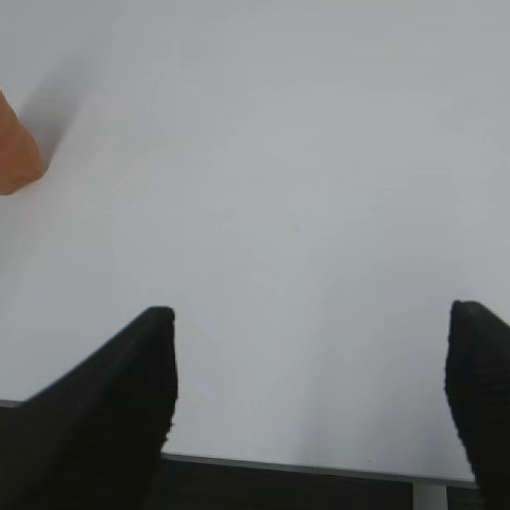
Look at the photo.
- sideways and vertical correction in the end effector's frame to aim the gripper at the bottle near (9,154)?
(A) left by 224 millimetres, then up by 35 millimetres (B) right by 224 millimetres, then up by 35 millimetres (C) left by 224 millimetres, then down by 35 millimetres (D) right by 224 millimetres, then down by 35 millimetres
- (C) left by 224 millimetres, then down by 35 millimetres
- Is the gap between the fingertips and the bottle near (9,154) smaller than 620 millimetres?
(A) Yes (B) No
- (A) Yes
